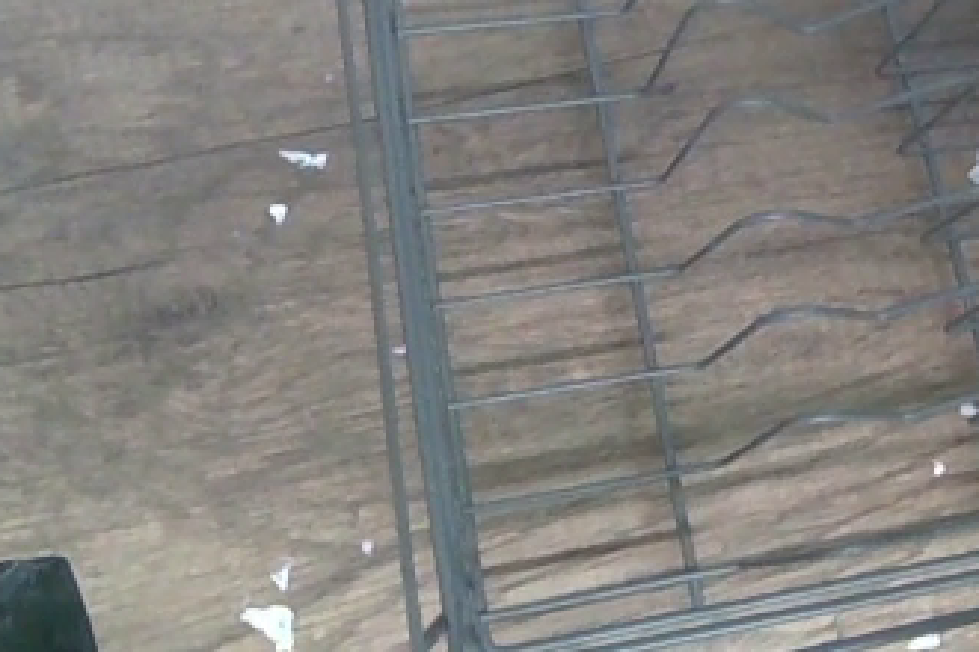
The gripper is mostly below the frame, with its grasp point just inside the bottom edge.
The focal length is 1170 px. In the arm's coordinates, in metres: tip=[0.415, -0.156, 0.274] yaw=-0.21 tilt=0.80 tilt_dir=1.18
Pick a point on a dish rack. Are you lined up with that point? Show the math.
Dish rack: pixel (823, 354)
Spot straight below the gripper: (461, 624)
Offset right in the image ≈ 0.115 m
Offset up in the image ≈ 0.084 m
Image right, in the arm's axes = (cos(yaw), sin(yaw)) = (cos(-0.21), sin(-0.21)) = (0.978, -0.208)
Image up, in the arm's axes = (-sin(yaw), cos(yaw)) = (0.208, 0.978)
Move = offset right × image right + offset up × image up = 0.115 × (0.978, -0.208) + 0.084 × (0.208, 0.978) = (0.130, 0.058) m
Target = tip + move = (0.415, -0.156) + (0.130, 0.058) = (0.545, -0.098) m
Length of the move = √(0.130² + 0.058²) = 0.142 m
Lined up (within 0.02 m)? 0.142 ≥ 0.02, so no
